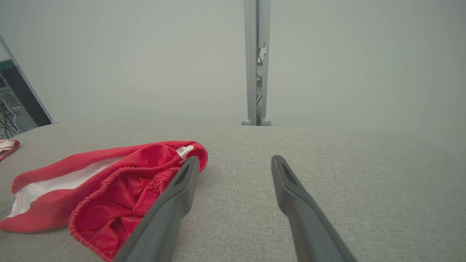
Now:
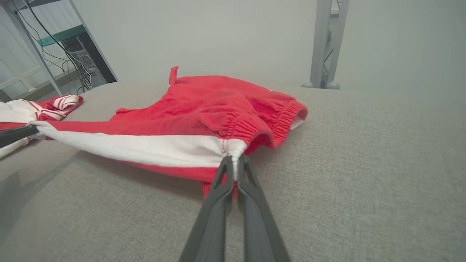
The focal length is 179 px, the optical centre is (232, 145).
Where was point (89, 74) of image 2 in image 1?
[12, 113]
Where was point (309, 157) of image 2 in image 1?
[248, 177]
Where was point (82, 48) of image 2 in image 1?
[5, 85]
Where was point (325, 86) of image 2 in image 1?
[260, 121]
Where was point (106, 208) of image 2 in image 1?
[69, 248]
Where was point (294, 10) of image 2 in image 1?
[229, 65]
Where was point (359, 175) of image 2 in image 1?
hidden
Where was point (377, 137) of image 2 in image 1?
[291, 159]
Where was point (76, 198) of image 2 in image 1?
[32, 244]
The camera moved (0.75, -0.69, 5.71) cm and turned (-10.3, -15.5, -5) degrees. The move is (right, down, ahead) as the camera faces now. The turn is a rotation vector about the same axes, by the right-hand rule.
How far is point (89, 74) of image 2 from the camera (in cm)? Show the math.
Same point in image 1: (12, 113)
Lens distortion: too large to triangulate
Estimated depth: about 144.2 cm
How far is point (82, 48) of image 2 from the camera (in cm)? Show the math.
Same point in image 1: (5, 85)
Lens distortion: too large to triangulate
Estimated depth: about 131.6 cm
